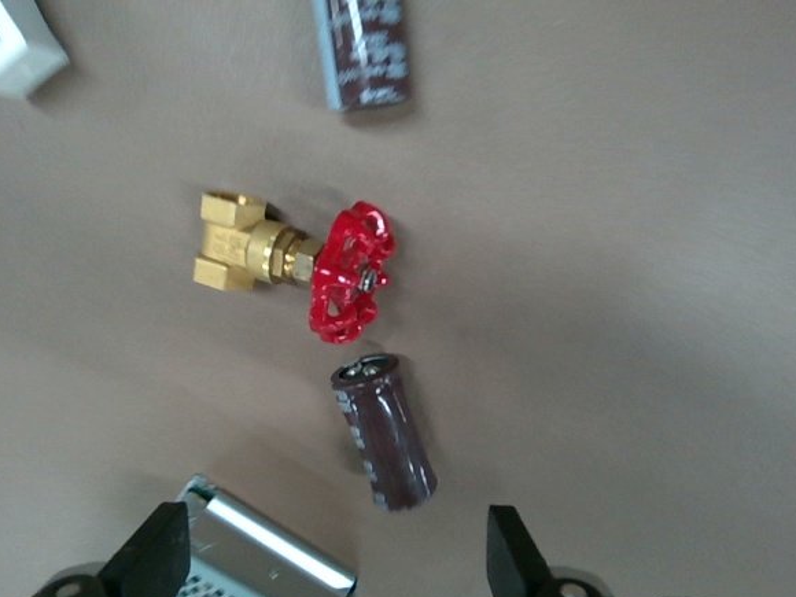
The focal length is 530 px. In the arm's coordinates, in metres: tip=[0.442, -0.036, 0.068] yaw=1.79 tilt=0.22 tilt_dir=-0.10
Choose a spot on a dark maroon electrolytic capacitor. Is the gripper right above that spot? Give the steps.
Dark maroon electrolytic capacitor: pixel (368, 384)
Spot straight below the gripper: (354, 448)
Gap right in the picture ≈ 0.007 m
Gap up in the picture ≈ 0.027 m
Picture right, in the arm's axes = (cos(yaw), sin(yaw)) = (cos(1.79), sin(1.79)) = (-0.217, 0.976)
Picture up, in the arm's axes = (-sin(yaw), cos(yaw)) = (-0.976, -0.217)
Move = gap right × picture right + gap up × picture up = 0.007 × (-0.217, 0.976) + 0.027 × (-0.976, -0.217) = (-0.028, 0.001) m
New position = tip + move = (0.442, -0.036) + (-0.028, 0.001) = (0.414, -0.035) m
Distance to move = √((-0.028)² + 0.001²) = 0.028 m
Lined up (within 0.02 m)? 0.028 ≥ 0.02, so no
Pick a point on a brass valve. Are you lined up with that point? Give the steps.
Brass valve: pixel (249, 247)
Spot straight below the gripper: (354, 448)
Gap right in the picture ≈ -0.036 m
Gap up in the picture ≈ 0.082 m
Picture right, in the arm's axes = (cos(yaw), sin(yaw)) = (cos(1.79), sin(1.79)) = (-0.217, 0.976)
Picture up, in the arm's axes = (-sin(yaw), cos(yaw)) = (-0.976, -0.217)
Move = gap right × picture right + gap up × picture up = -0.036 × (-0.217, 0.976) + 0.082 × (-0.976, -0.217) = (-0.072, -0.053) m
New position = tip + move = (0.442, -0.036) + (-0.072, -0.053) = (0.370, -0.089) m
Distance to move = √((-0.072)² + (-0.053)²) = 0.089 m
Lined up (within 0.02 m)? 0.089 ≥ 0.02, so no
